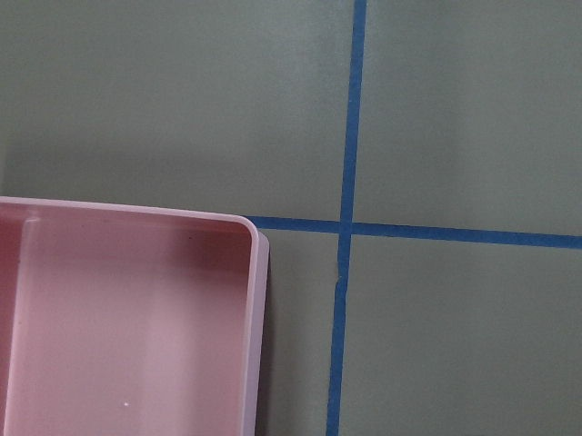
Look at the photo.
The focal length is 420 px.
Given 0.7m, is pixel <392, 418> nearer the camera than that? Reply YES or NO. YES
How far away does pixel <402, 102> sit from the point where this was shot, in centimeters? 35.3cm
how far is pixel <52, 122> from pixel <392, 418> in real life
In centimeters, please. 39.4cm
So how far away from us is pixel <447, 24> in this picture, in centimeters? 35.3cm
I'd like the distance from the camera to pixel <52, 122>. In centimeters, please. 38.3cm
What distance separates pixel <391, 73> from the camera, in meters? 0.355m
